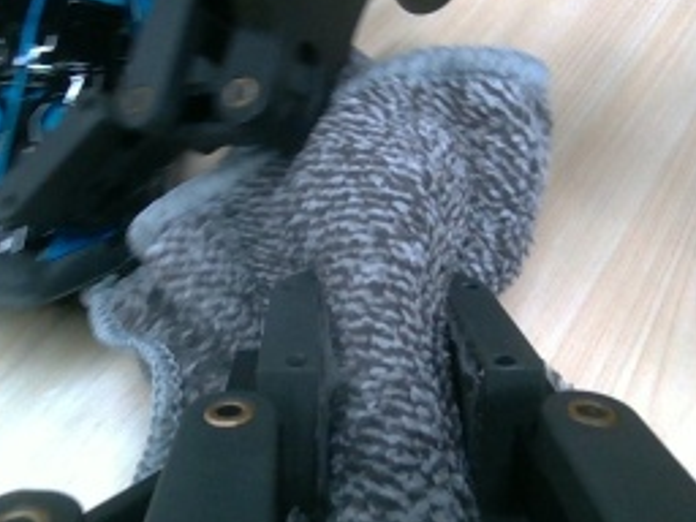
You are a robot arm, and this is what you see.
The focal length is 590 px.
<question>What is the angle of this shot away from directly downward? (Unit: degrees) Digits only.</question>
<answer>29</answer>
